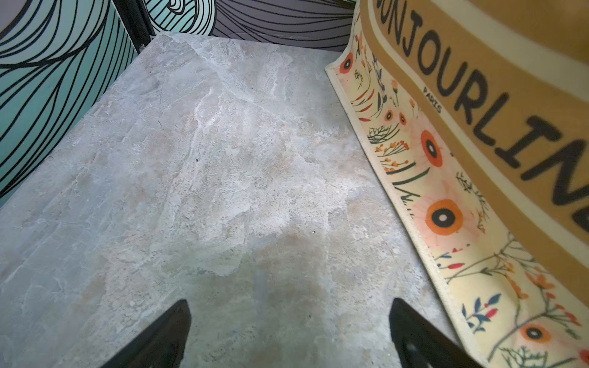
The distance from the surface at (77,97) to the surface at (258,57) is 249 mm.
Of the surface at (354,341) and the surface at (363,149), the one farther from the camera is the surface at (363,149).
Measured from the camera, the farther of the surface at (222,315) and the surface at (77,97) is the surface at (77,97).
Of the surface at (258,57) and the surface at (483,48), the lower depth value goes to the surface at (483,48).
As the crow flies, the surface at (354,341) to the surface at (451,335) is 69 mm.
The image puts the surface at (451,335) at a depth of 142 mm.
